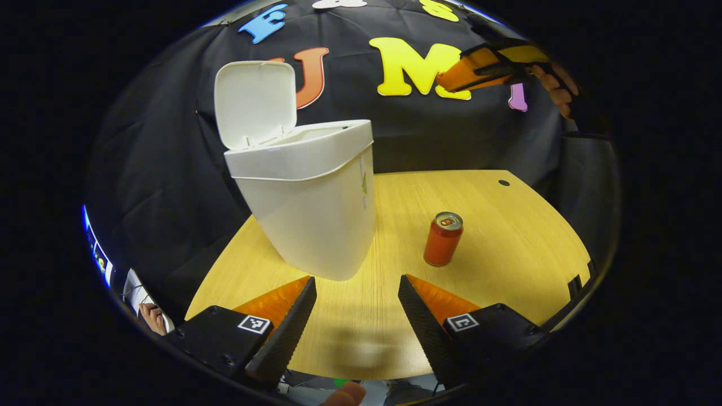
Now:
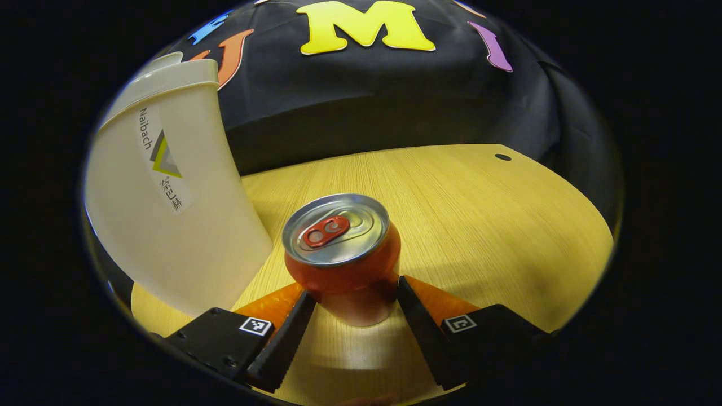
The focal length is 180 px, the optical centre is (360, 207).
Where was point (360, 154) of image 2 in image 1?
[407, 172]
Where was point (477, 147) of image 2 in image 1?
[486, 173]
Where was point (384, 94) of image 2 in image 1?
[430, 133]
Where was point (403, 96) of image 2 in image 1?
[441, 136]
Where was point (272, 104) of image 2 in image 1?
hidden
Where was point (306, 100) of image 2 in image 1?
[377, 131]
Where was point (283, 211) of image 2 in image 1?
hidden
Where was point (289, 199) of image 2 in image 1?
hidden
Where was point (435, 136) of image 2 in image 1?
[458, 163]
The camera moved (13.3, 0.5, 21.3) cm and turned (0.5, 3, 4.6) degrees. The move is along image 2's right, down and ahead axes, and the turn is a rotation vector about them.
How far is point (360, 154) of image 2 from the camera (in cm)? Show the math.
In image 1: (407, 172)
Lens distortion: too large to triangulate
Depth ≈ 47.1 cm
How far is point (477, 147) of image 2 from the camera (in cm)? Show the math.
In image 1: (486, 173)
Lens distortion: too large to triangulate
Depth ≈ 43.8 cm
